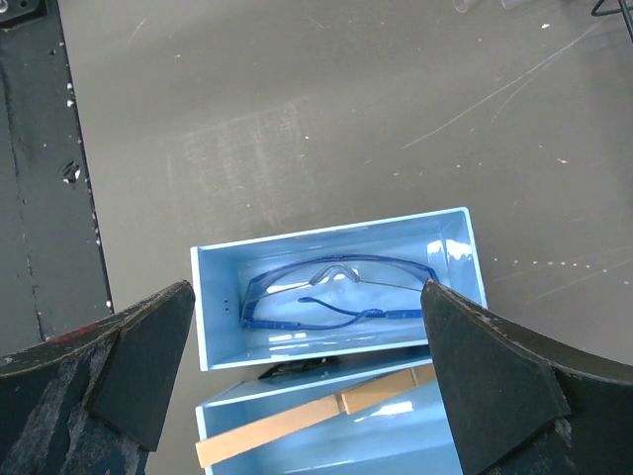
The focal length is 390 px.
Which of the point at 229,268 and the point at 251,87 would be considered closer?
the point at 229,268

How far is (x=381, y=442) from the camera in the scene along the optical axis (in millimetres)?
275

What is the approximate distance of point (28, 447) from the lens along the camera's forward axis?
6.4 centimetres

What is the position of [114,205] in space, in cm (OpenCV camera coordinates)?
(-17.3, -3.0, 32.9)

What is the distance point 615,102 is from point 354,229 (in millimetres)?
235

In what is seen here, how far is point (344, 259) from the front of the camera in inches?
11.60

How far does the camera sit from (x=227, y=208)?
1.041 feet

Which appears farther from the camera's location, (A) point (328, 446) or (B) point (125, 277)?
(B) point (125, 277)

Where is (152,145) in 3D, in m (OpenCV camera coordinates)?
(-0.141, -0.082, 0.333)

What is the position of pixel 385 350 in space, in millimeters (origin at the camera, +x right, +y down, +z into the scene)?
(51, 81, 284)

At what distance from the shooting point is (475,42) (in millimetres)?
313

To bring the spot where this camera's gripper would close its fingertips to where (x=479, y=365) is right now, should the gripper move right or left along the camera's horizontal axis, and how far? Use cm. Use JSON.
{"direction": "right", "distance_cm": 4.6}

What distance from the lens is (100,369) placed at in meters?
0.085

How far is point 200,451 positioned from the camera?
0.210 m

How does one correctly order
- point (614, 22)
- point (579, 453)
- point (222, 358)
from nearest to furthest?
1. point (579, 453)
2. point (222, 358)
3. point (614, 22)

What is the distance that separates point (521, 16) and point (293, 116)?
202 mm

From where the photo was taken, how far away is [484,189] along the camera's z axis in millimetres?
296

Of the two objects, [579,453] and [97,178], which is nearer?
[579,453]

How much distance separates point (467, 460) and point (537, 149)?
0.262 m

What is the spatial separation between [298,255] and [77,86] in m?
0.260

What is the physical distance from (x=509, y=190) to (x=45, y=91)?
1.352ft

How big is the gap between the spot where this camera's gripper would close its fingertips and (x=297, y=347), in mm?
139

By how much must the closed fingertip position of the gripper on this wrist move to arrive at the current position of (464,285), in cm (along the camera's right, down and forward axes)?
(9.8, 0.8, 9.7)

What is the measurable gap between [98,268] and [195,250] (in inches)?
5.47

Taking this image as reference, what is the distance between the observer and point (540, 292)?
28.1cm

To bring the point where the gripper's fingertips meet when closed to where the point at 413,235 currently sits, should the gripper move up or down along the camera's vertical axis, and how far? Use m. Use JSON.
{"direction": "up", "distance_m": 0.024}

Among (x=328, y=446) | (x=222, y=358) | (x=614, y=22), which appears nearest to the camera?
(x=222, y=358)
